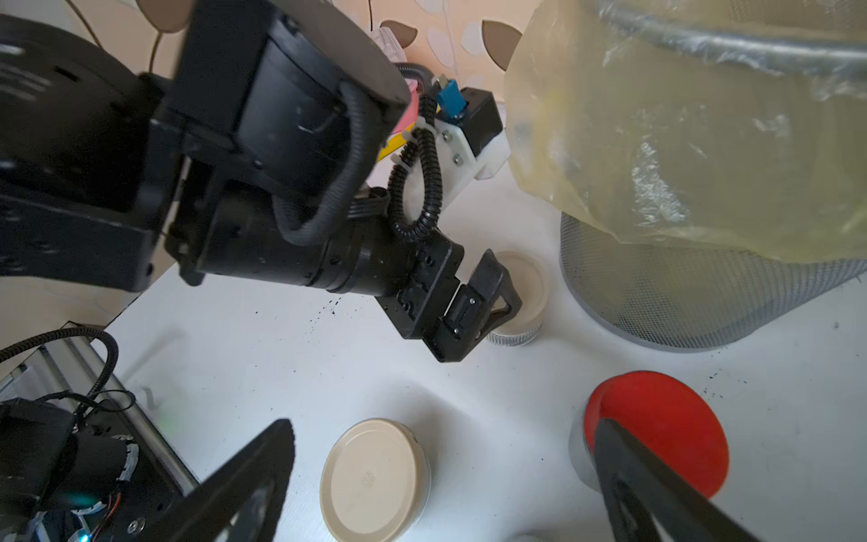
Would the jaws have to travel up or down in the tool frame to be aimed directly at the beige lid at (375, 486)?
Down.
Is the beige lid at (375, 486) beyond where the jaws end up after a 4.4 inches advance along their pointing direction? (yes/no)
No.
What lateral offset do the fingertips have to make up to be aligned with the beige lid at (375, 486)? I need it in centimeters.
Left: 5.4 centimeters.
